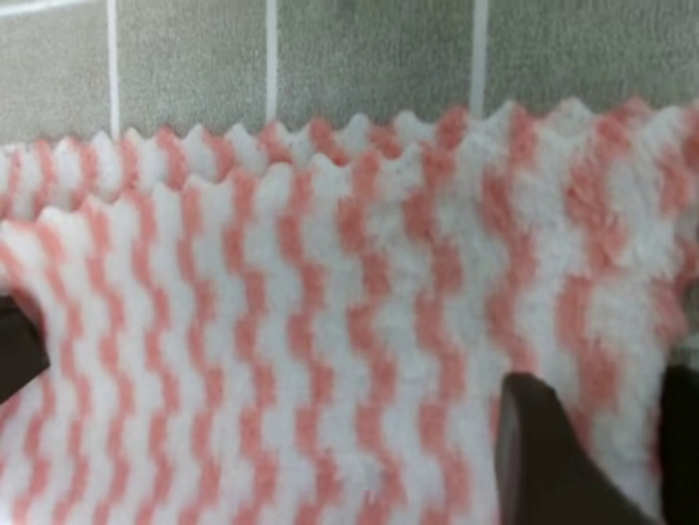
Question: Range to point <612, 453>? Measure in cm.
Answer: Somewhere near 12.2 cm.

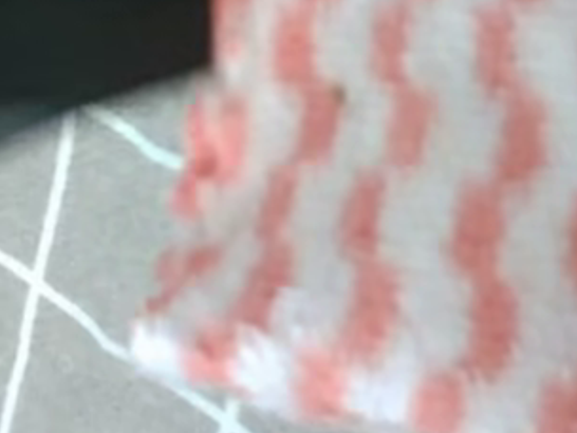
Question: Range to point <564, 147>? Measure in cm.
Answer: Somewhere near 14.3 cm.

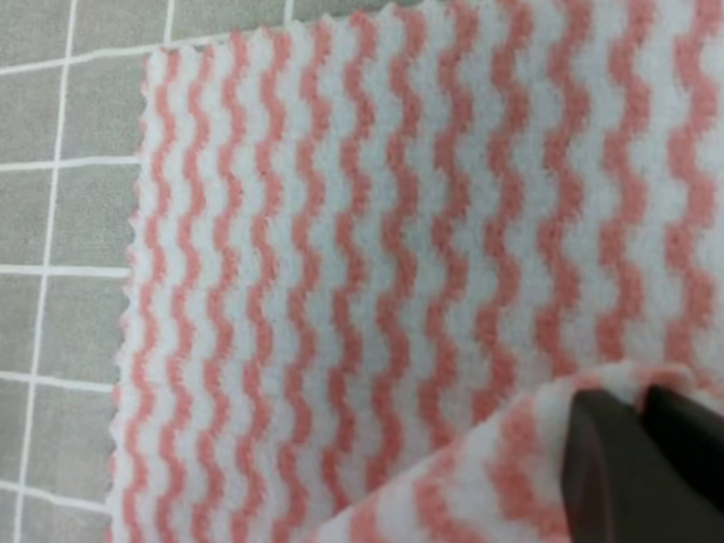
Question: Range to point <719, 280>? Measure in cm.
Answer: Somewhere near 16.5 cm.

